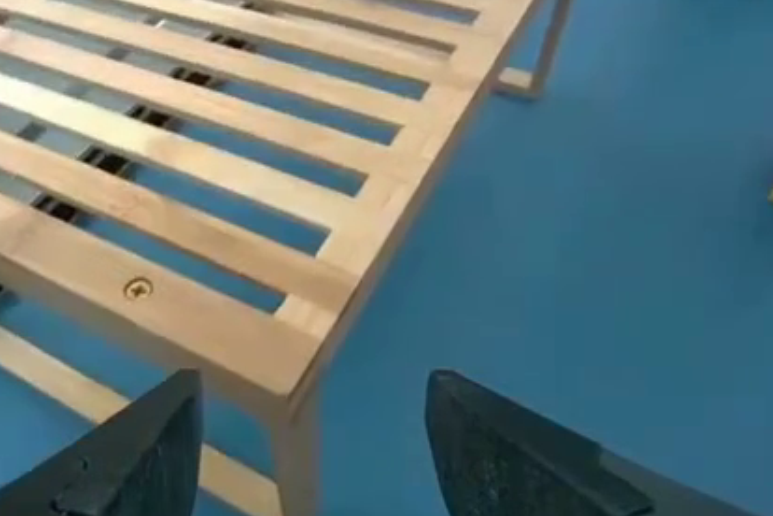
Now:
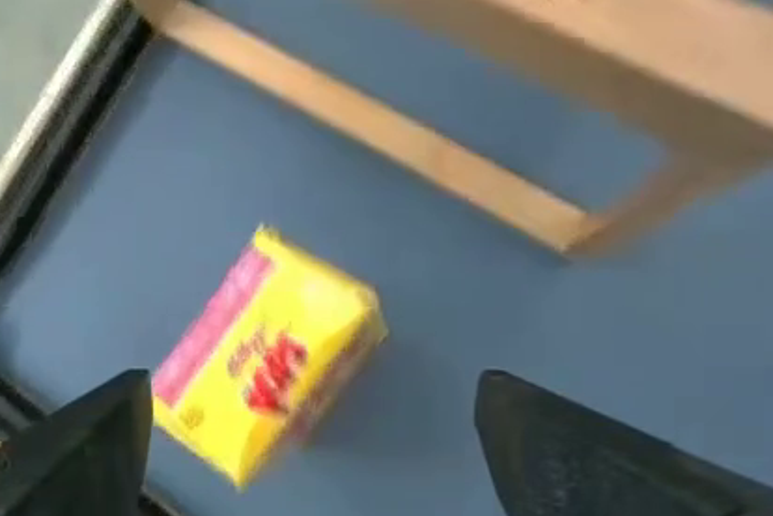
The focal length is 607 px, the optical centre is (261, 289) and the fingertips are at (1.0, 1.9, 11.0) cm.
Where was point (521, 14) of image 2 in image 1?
[109, 310]
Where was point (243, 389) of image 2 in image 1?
out of view
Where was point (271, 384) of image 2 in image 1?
out of view
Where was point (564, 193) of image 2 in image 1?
[256, 465]
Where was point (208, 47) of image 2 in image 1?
out of view
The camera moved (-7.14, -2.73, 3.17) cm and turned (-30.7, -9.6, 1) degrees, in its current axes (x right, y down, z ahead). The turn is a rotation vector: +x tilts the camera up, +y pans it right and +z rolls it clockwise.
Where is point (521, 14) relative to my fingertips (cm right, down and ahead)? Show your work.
Same point in image 1: (109, 310)
Lens distortion: small
Without the rotation = (109, 310) rotated by (30.7, 9.6, -1) degrees = (200, -37)
Parallax in x = 200 - 521 = -321 px
Pixels from centre = 200 - 261 = -61 px
Depth = (focal length * move right - pixels from centre * move ahead) / parallax = (607 * (-7.14) - (-61) * 3.17) / (-321) = (-4333.98 - (-193.37)) / (-321) = -4140.61 / (-321) = 12.9 cm
Right of the camera = (x - centre x) * depth / focal length = (521 - 261) * 12.9 / 607 = 5.5 cm
Down from the camera = (y - centre y) * depth / focal length = (14 - 289) * 12.9 / 607 = -5.8 cm
Offset = (right, down, depth) - fingertips = (5.5, -5.8, 12.9) - (1.0, 1.9, 11.0) = (4.5, -7.7, 1.9) cm
Between the fingers? no
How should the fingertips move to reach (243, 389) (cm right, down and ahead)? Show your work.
Same point in image 1: out of view, so can't triangulate
Estimated depth: about 18.3 cm
Right of the camera = (x - centre x) * depth / focal length = (243 - 261) * 18.3 / 607 = -0.5 cm
Down from the camera = (y - centre y) * depth / focal length = (389 - 289) * 18.3 / 607 = 3.0 cm
Offset = (right, down, depth) - fingertips = (-0.5, 3.0, 18.3) - (1.0, 1.9, 11.0) = (-1.5, 1.1, 7.3) cm
Between the fingers? no
